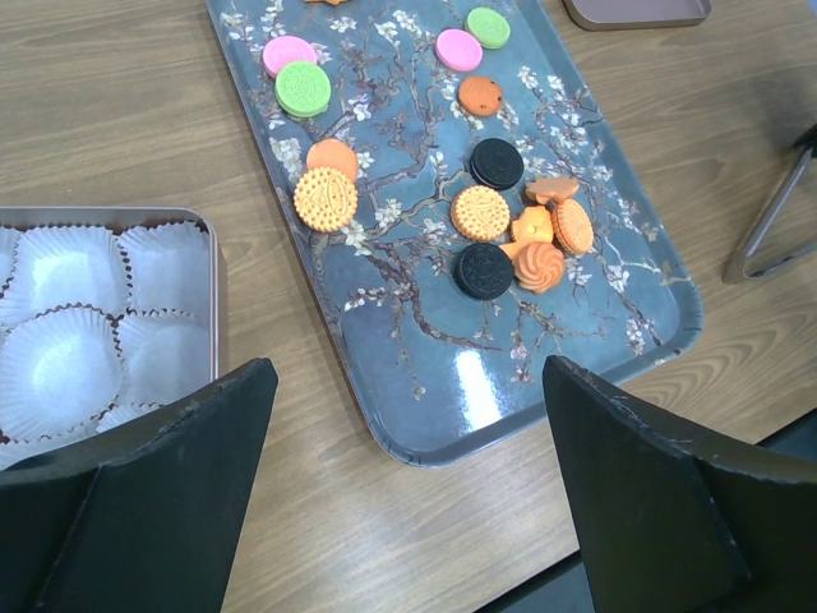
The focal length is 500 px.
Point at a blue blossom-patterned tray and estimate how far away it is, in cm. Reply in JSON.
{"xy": [443, 364], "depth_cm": 37.5}
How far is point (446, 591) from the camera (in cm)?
33.6
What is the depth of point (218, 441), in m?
0.109
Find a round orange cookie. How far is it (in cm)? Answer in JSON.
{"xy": [324, 192], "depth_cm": 37.0}
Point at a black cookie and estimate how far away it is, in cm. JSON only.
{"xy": [483, 268], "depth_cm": 38.8}
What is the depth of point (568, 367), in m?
0.132
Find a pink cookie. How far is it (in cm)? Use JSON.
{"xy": [457, 47], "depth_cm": 45.6}
